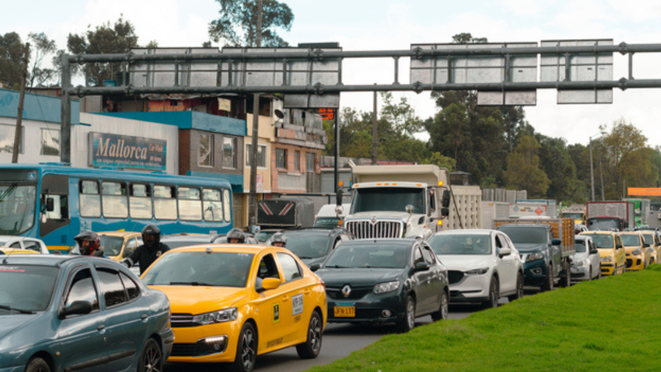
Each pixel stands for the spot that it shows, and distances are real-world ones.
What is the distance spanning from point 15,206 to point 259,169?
105 ft

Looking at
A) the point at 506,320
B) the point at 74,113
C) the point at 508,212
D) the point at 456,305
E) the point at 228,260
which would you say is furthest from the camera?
the point at 508,212

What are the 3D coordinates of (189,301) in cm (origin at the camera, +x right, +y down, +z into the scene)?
(-148, 121, 1085)

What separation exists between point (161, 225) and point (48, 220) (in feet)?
17.3

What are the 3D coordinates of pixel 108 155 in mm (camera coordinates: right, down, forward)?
(-9296, -1290, 43513)

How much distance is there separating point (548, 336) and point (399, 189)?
1527 centimetres

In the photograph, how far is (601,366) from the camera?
10423 mm

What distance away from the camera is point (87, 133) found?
4221 cm

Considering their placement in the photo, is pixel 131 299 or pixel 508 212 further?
pixel 508 212

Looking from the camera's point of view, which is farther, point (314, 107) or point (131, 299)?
point (314, 107)

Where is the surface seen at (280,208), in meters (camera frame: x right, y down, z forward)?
(-2.20, 0.97, 45.20)

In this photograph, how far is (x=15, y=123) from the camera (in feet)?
123

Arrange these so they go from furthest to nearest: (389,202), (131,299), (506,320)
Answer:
(389,202), (506,320), (131,299)

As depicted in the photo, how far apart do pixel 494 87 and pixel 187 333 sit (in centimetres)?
2003

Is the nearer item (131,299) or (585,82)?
(131,299)

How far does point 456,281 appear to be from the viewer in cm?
2019

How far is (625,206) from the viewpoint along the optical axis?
61061 mm

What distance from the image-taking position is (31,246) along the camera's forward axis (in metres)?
21.3

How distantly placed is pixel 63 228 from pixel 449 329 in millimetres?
15241

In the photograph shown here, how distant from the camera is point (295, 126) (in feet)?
205

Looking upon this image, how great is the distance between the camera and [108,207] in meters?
28.4

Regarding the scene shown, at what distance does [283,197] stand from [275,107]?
15.3m

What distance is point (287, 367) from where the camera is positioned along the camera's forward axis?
12.0 m
